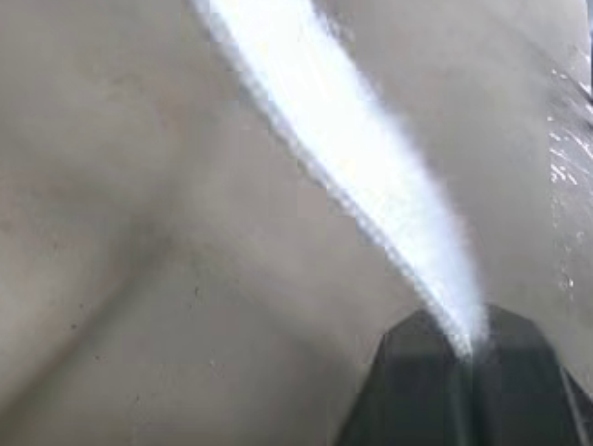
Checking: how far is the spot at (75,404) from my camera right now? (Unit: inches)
3.9 in or so.
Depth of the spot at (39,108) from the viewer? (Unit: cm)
I'd estimate 12.6 cm.
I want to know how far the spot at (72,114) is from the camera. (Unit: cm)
That's 13.0 cm.
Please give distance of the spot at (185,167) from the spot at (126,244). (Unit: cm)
approx 2.3 cm
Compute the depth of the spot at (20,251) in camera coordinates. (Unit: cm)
I'd estimate 10.9 cm.
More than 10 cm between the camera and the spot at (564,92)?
yes
